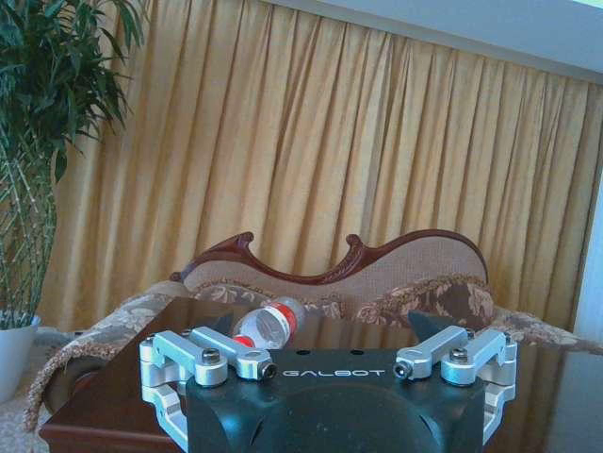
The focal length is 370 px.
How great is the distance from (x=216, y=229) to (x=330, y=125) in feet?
3.34

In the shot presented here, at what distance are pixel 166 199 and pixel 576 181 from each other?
2927 mm

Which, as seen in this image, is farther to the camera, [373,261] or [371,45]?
[371,45]

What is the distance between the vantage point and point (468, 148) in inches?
103.54

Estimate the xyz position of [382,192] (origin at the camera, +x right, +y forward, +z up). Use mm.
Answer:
(551, 2565, 270)

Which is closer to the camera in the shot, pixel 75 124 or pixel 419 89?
pixel 75 124

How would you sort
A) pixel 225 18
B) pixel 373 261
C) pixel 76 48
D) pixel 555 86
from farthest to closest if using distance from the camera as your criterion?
pixel 555 86 > pixel 225 18 > pixel 373 261 > pixel 76 48

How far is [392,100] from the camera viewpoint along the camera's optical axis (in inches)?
100.50

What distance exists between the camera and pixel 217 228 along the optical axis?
2.42 meters

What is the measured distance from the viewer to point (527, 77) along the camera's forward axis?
2.68 metres

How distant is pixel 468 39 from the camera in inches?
95.37

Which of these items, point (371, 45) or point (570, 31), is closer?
point (570, 31)

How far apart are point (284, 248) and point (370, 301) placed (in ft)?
2.73

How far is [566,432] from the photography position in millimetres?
433

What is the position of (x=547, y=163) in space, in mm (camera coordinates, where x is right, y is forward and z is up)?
(1819, 2740, 501)

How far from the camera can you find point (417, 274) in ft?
6.34

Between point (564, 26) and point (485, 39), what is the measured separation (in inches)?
15.75

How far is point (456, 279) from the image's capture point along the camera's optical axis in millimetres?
1790

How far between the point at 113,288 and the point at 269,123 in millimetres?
1431

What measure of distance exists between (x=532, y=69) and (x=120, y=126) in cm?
287.8

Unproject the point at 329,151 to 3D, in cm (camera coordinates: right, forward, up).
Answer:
(17.5, 248.2, 53.2)

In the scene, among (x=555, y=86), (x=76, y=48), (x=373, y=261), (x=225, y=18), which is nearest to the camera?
(x=76, y=48)

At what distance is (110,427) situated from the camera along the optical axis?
30.5 cm
